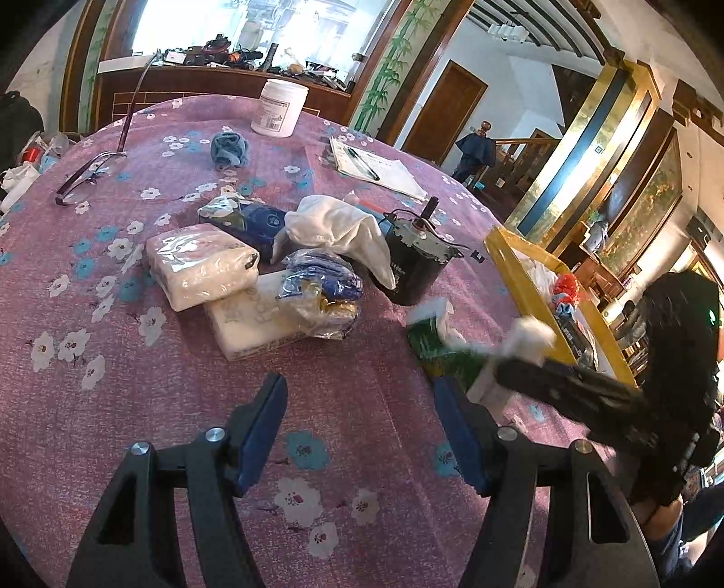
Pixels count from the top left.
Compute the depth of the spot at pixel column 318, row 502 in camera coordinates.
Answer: 10.9 cm
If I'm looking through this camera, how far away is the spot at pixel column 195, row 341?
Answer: 14.0 cm
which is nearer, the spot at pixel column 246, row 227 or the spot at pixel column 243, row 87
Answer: The spot at pixel column 246, row 227
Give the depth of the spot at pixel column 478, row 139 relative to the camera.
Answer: 255.9 cm
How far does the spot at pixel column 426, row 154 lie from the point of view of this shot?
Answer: 457.2 cm
